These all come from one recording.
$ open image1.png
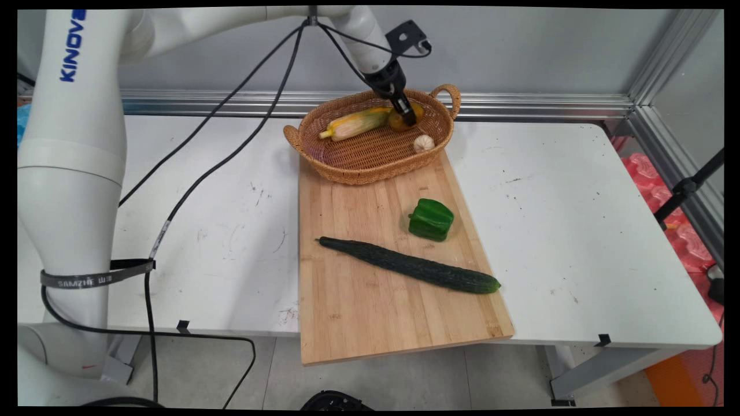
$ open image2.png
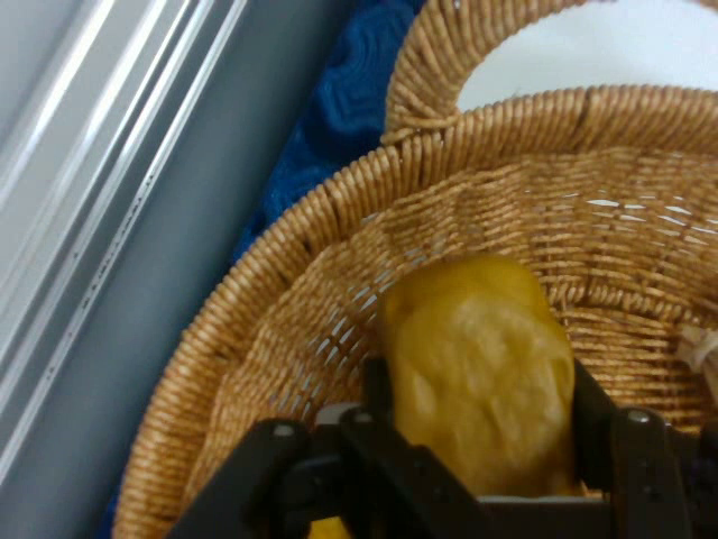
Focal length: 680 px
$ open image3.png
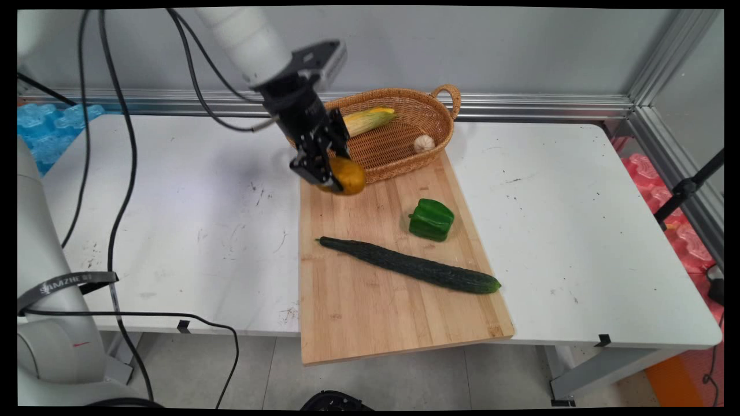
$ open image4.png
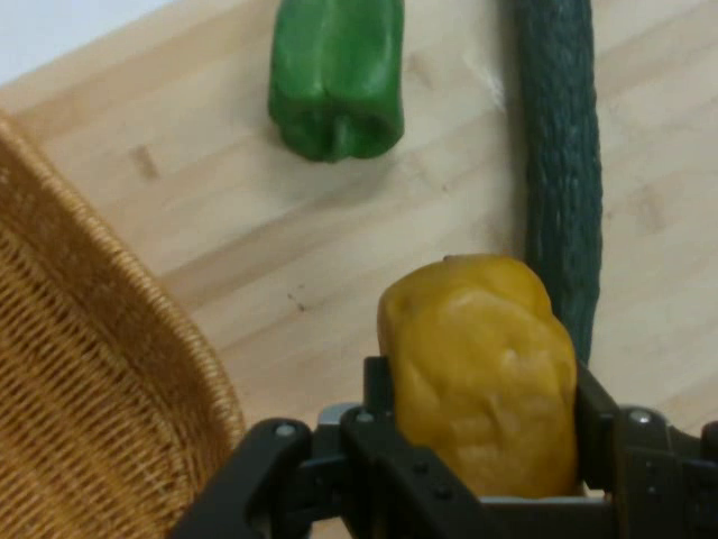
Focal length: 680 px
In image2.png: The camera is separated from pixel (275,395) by 22.7 cm.
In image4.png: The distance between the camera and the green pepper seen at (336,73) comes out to 28.9 cm.
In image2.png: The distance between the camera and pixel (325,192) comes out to 20.6 cm.
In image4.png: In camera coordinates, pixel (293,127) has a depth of 31.0 cm.
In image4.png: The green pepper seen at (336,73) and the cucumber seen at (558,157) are 10.7 cm apart.
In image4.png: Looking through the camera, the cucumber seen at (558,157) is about 30.9 cm away.
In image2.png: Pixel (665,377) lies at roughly 25.1 cm from the camera.
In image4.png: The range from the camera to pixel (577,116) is 31.0 cm.
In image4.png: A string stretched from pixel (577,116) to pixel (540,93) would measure 2.0 cm.
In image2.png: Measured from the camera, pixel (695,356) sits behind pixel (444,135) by 4.3 cm.
